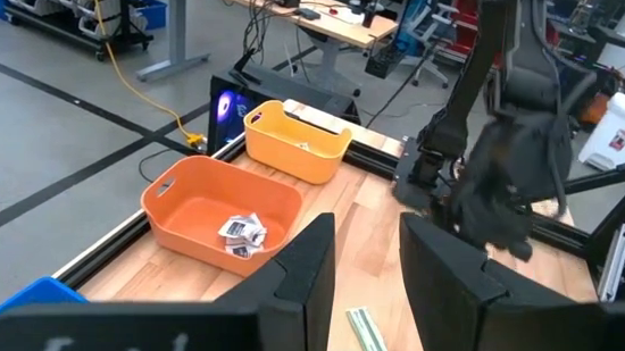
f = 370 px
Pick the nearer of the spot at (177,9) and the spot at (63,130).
the spot at (63,130)
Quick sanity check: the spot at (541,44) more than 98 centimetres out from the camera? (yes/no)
no
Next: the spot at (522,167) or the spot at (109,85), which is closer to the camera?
the spot at (522,167)
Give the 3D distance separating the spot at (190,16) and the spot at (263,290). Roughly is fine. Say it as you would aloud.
four hundred twenty-six centimetres
